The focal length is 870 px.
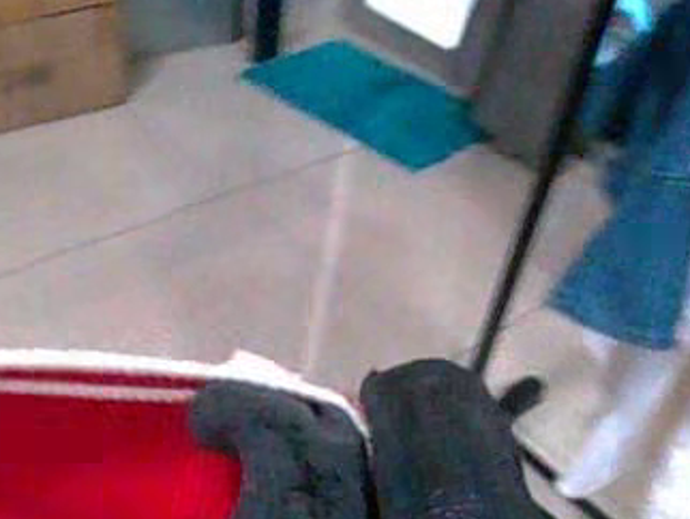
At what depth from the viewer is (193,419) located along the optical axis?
93 mm

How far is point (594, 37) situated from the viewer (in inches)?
32.24

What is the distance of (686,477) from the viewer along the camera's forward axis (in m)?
0.77

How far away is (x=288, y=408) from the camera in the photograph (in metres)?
0.09

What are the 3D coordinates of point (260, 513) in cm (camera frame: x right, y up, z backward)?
(-0.7, -2.1, -6.9)

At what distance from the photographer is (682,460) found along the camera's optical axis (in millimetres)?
760

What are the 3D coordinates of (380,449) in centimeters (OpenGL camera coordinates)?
(0.3, -1.8, -8.0)

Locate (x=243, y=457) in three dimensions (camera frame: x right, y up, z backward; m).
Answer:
(-0.010, -0.019, -0.082)

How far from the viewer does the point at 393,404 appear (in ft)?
0.28

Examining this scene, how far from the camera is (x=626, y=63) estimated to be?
839 mm

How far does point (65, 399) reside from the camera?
0.10 metres

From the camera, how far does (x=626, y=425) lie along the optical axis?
80.3 cm
